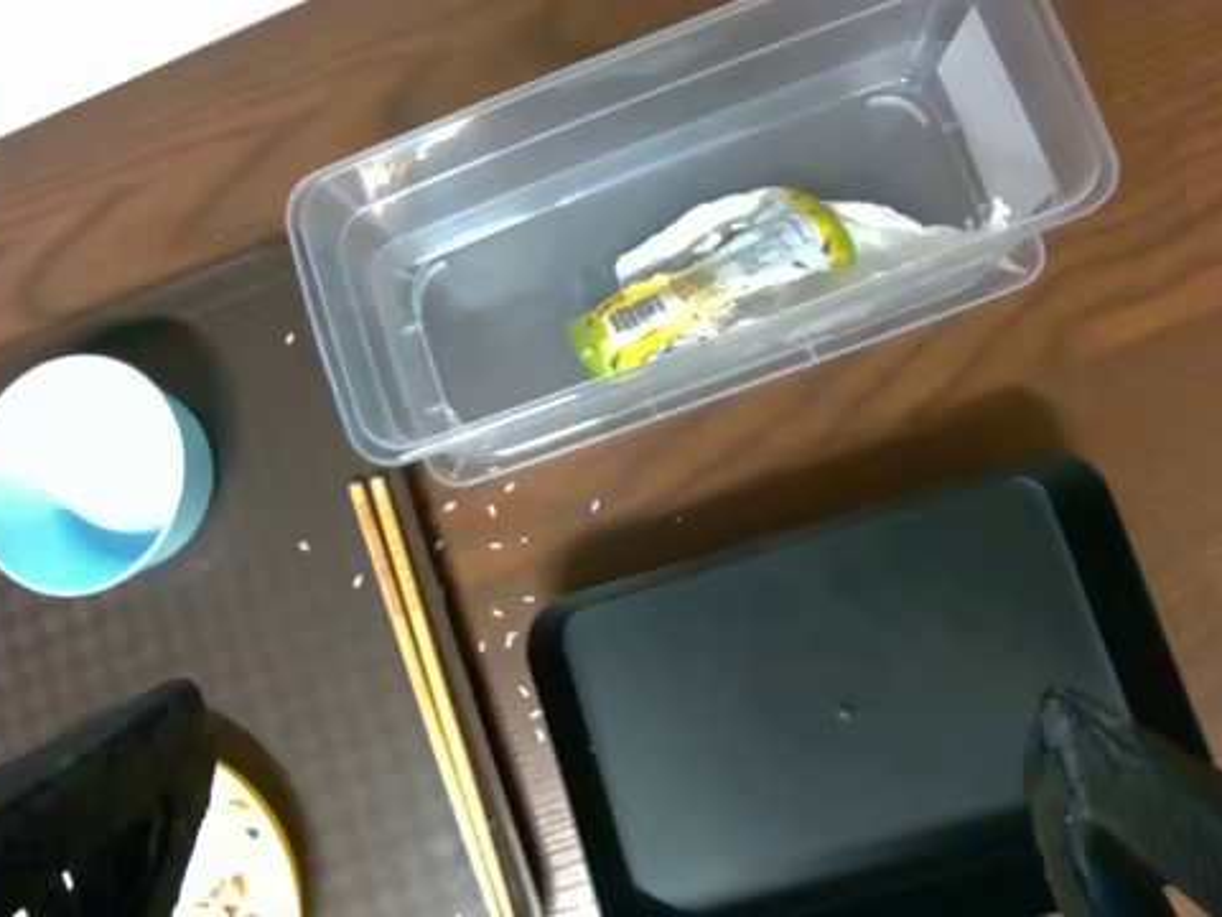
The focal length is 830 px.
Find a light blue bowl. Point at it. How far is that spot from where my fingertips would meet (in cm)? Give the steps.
Where the fingertips would meet: at (606, 757), depth ≈ 9.5 cm
Light blue bowl: at (92, 462), depth ≈ 44.9 cm
Forward = object depth − fingertip depth = 44.9 − 9.5 = 35.4 cm
Right of the fingertips ≈ -28.2 cm
Down from the fingertips ≈ -3.0 cm
Total distance = √(forward² + right² + down²) = √(35.4² + (-28.2)² + (-3.0)²) = 45.4 cm
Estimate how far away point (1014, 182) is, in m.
0.368
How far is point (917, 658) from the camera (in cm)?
39.3
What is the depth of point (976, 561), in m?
0.393
